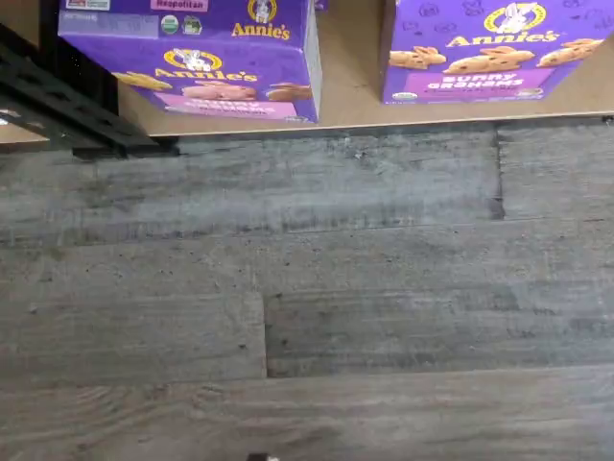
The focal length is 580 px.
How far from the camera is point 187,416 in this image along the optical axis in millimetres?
576

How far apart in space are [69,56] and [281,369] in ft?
1.103

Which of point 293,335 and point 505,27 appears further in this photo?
point 293,335

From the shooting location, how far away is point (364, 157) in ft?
1.903

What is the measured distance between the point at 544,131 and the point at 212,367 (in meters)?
0.401

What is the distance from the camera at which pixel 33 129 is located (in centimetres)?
48.5

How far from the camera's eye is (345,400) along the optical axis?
22.23 inches

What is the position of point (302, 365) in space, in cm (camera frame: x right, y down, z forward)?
(-1.2, 12.3, 57.0)

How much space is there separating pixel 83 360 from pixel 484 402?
398 millimetres

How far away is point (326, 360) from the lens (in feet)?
1.865

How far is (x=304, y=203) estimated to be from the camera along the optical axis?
58.1 centimetres

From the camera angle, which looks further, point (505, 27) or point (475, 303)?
point (475, 303)

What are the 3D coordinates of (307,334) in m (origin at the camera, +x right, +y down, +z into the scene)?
(-0.008, 0.093, 0.572)

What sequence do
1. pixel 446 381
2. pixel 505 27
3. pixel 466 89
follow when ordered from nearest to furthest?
pixel 505 27
pixel 466 89
pixel 446 381

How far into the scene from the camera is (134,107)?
52.2cm

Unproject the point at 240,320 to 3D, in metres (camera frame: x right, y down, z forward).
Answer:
(-0.075, 0.079, 0.578)

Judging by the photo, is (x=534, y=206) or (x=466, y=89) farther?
(x=534, y=206)

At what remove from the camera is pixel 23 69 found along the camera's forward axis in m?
0.343

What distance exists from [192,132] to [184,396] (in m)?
0.259

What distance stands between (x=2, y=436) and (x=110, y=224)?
0.240 metres

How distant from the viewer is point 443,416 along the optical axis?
55.6 cm

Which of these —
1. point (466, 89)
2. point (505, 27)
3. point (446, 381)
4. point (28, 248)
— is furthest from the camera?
point (28, 248)

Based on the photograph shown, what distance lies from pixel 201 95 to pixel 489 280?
1.052 ft
